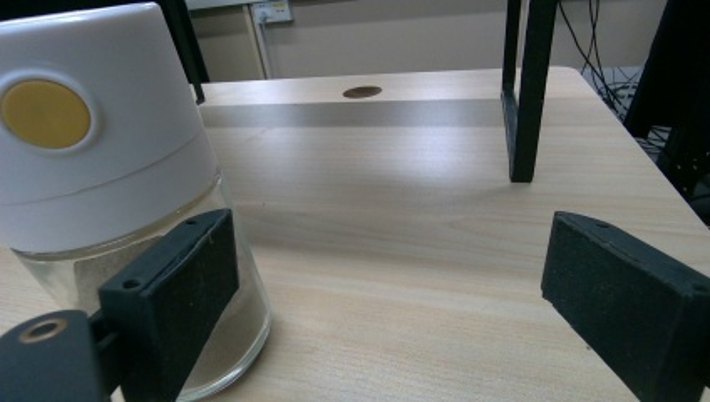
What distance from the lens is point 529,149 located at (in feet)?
0.983

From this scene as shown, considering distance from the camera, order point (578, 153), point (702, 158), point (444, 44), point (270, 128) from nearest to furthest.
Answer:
1. point (578, 153)
2. point (270, 128)
3. point (702, 158)
4. point (444, 44)

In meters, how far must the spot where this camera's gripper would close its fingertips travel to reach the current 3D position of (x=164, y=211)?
0.088

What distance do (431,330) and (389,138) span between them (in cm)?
26.6

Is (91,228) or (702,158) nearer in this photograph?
(91,228)

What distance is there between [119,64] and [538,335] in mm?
224

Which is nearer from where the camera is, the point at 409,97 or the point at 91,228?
the point at 91,228

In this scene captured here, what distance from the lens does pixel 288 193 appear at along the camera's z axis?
1.117 feet

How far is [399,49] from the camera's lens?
55.89 inches

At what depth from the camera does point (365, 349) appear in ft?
0.646

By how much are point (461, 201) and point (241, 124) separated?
34.1 centimetres

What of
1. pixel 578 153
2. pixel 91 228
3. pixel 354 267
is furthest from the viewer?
pixel 578 153

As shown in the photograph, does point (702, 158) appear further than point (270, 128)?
Yes

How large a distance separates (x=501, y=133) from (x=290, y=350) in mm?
328

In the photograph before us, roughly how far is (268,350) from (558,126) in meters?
0.377

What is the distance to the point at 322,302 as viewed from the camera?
227 millimetres

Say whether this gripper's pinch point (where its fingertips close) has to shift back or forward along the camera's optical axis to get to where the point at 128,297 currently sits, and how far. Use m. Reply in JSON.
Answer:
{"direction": "back", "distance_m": 0.051}

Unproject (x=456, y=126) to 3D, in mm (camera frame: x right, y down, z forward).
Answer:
(121, -88, 432)

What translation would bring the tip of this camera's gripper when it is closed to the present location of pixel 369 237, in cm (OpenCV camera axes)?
(0.2, 2.1, 16.3)

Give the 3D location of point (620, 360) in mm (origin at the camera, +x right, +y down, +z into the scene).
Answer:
(55, 33, 75)

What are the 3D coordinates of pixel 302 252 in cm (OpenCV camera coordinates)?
(-3.9, 3.8, 26.9)

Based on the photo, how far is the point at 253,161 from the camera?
40.6 centimetres

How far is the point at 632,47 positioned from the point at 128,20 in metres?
1.565

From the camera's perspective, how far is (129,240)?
137 mm

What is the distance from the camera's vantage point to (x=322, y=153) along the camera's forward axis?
409mm

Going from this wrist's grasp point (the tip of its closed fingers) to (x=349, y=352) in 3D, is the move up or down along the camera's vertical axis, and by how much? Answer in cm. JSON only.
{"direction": "down", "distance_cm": 7.5}

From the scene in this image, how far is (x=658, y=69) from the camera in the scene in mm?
997
